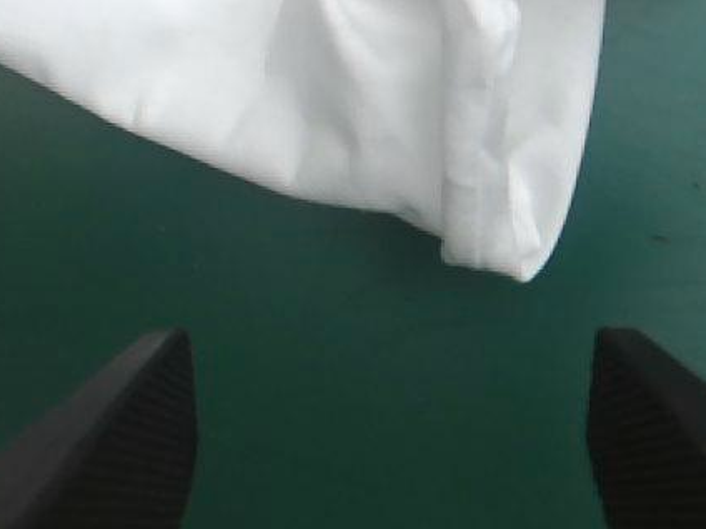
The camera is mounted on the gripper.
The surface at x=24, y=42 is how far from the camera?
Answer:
8.7 inches
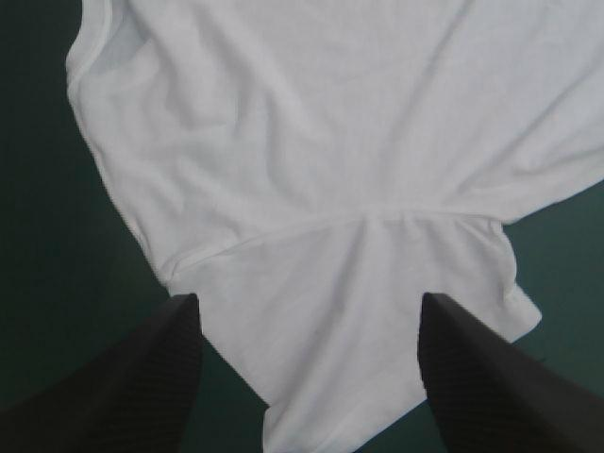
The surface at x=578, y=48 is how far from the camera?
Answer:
11.5 inches
